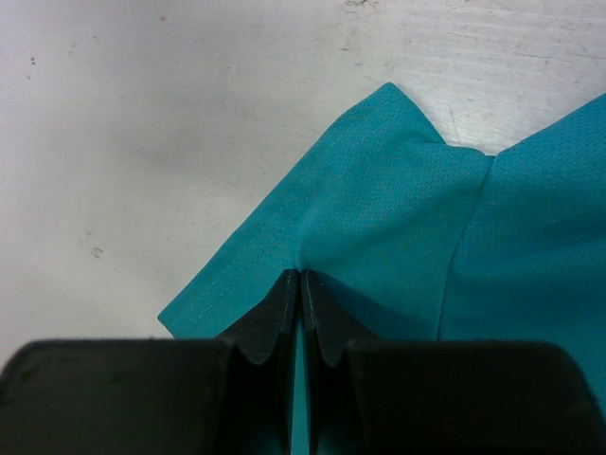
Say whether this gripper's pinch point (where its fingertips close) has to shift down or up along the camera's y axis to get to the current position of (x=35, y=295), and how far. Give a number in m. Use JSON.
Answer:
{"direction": "down", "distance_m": 0.022}

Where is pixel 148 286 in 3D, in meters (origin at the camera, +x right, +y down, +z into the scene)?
(-0.073, 0.029, 0.177)

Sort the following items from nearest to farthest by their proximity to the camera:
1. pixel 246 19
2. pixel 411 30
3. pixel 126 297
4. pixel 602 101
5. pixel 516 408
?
pixel 516 408, pixel 602 101, pixel 411 30, pixel 246 19, pixel 126 297

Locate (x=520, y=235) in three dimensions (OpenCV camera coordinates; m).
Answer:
(0.064, 0.003, 0.108)

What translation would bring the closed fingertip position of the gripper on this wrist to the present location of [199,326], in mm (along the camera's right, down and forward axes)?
(-41, 25, 13)

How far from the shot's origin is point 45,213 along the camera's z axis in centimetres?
20.8

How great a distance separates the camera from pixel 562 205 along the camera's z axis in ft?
0.332

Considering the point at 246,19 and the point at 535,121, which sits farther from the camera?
the point at 246,19

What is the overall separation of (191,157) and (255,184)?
3.5 centimetres

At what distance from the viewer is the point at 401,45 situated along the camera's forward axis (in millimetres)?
124

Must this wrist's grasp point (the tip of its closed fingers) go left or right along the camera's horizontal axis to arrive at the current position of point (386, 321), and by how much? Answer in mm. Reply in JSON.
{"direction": "right", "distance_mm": 33}

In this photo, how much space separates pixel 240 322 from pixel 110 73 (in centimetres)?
15.7

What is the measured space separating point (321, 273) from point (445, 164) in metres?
0.057

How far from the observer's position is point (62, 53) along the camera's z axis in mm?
197

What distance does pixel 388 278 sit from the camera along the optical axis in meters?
0.128

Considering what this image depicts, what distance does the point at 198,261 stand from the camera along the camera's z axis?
0.164m

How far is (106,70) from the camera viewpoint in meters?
0.184

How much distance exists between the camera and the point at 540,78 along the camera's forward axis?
108 millimetres

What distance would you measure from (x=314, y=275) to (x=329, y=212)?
0.023m

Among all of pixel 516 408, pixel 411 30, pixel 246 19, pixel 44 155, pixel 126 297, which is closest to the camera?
pixel 516 408

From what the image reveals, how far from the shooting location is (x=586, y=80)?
103mm

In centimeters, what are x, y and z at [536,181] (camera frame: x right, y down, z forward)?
(6.6, -1.3, 10.3)

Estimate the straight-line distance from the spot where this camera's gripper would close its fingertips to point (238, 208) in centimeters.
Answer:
3.5

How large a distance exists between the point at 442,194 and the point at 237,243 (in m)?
0.082

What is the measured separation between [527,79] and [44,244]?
24.2cm

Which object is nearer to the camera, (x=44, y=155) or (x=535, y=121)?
(x=535, y=121)

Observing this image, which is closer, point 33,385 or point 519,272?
point 33,385
